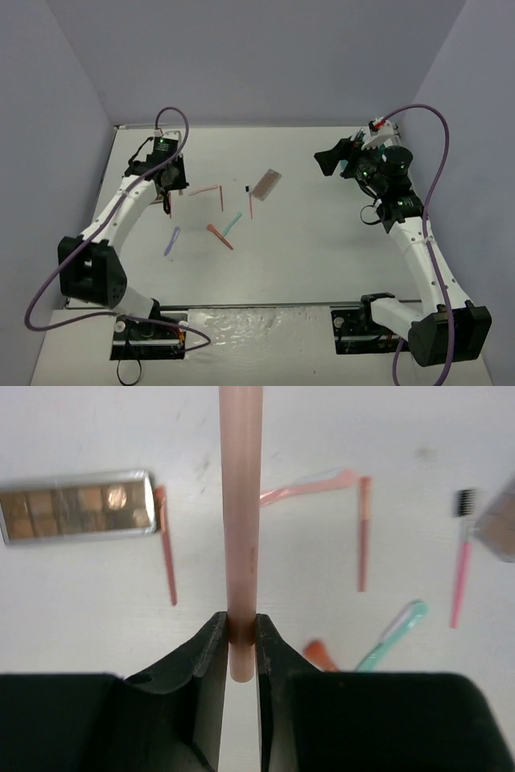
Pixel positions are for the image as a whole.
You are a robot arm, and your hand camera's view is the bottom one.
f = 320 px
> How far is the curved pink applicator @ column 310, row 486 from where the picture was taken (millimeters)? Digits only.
293
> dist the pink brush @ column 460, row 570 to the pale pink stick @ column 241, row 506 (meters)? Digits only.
0.302
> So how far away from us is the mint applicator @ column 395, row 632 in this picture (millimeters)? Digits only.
320
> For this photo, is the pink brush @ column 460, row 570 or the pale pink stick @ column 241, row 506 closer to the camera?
pale pink stick
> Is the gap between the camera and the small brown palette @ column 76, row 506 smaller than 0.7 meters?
Yes.
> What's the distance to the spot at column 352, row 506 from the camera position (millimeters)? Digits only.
299
